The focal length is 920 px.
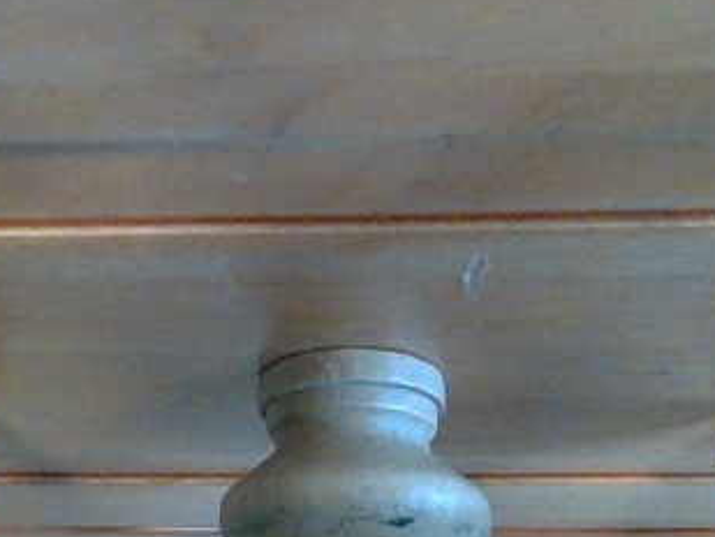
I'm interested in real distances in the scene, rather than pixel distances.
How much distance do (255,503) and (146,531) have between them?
0.077 m

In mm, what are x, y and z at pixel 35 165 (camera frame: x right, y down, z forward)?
(-21, -7, 59)

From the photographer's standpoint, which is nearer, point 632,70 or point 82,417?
point 632,70

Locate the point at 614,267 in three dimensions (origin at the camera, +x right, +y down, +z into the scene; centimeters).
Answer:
(2.0, 0.0, 7.3)

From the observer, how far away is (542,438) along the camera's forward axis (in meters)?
0.111

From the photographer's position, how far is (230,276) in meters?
0.072

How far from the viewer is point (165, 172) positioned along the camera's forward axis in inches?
2.38

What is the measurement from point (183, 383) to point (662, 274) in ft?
0.154

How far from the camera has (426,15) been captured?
0.050m

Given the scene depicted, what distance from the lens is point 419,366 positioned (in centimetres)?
8.7

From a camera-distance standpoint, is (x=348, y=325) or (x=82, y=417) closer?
(x=348, y=325)

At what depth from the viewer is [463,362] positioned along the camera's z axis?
0.090 meters

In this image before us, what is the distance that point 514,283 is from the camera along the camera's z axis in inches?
2.93

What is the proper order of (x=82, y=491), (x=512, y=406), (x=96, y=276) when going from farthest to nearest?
(x=82, y=491), (x=512, y=406), (x=96, y=276)

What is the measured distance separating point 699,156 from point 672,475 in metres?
0.074

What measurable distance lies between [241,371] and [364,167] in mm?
36

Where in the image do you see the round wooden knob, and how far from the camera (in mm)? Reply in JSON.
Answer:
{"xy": [355, 498], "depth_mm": 77}

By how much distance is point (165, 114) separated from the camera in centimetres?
5.6
